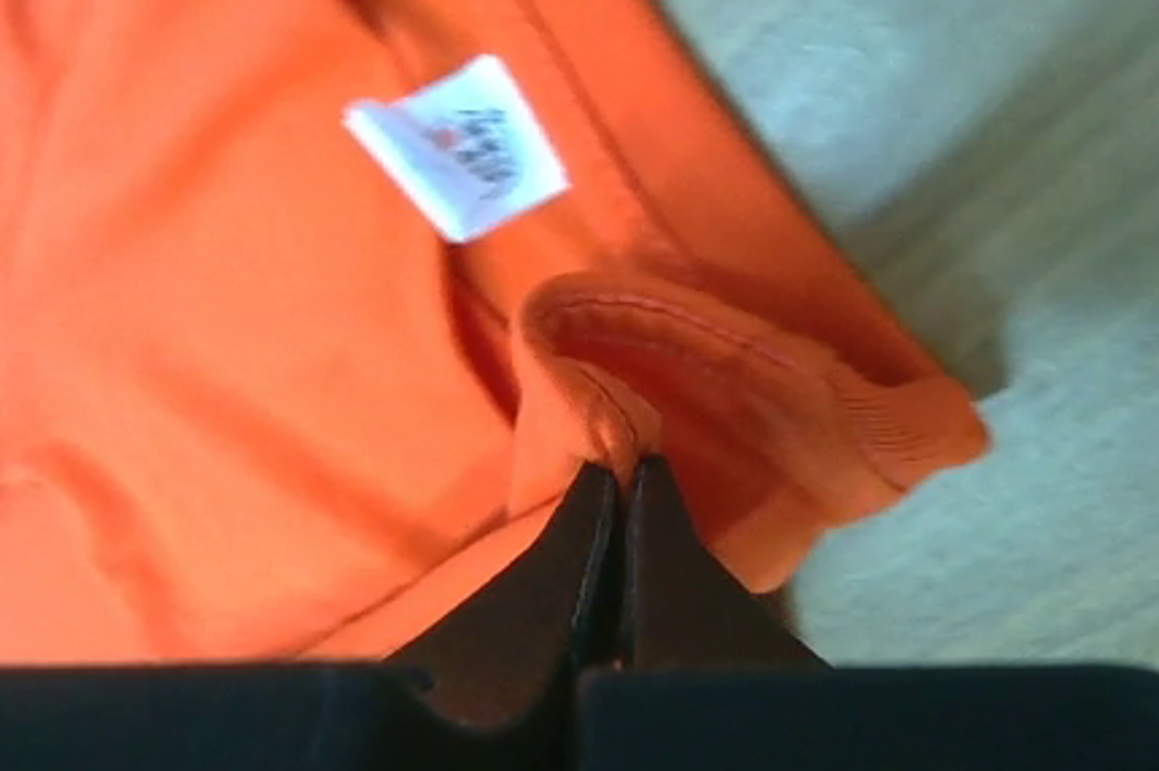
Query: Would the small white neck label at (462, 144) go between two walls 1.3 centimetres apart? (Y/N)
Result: N
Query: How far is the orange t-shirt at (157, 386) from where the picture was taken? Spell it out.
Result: twenty-four centimetres
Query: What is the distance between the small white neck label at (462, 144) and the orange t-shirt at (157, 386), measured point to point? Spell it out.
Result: eleven centimetres
